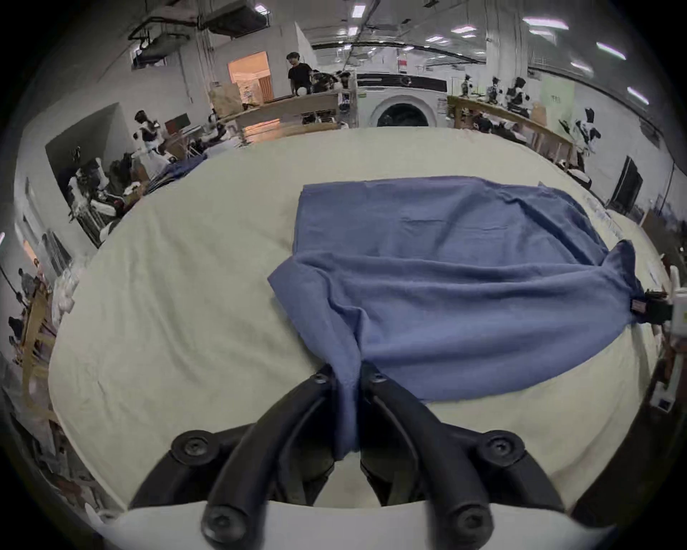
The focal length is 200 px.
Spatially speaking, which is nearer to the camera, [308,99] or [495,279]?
[495,279]

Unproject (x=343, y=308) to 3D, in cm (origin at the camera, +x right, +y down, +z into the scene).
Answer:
(0.0, 2.8, 17.1)

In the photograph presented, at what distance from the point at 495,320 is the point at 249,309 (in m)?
0.236

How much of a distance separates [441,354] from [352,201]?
215mm

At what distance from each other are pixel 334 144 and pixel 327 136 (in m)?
0.145

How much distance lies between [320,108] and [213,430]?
1.602 metres

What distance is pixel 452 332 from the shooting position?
0.152 meters

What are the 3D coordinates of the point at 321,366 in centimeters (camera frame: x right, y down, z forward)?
(-1.8, 7.1, 14.9)

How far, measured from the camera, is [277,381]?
14.2 cm

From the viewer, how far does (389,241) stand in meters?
0.217

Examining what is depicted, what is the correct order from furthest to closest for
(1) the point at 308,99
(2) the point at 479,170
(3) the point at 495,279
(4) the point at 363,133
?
(1) the point at 308,99
(4) the point at 363,133
(2) the point at 479,170
(3) the point at 495,279

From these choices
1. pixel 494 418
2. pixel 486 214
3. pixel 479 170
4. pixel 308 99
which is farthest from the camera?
pixel 308 99

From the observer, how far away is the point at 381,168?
1.240 feet

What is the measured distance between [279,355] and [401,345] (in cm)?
10.0

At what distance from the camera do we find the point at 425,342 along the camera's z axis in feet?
0.488

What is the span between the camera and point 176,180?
0.549 meters

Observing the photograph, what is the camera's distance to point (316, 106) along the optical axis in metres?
1.044

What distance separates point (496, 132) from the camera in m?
2.567

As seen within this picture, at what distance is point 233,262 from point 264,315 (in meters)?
0.095

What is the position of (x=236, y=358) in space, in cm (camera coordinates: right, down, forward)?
(-9.5, 7.3, 15.5)

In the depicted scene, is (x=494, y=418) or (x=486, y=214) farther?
(x=486, y=214)

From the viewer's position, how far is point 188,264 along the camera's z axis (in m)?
0.235

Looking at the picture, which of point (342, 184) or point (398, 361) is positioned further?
point (342, 184)
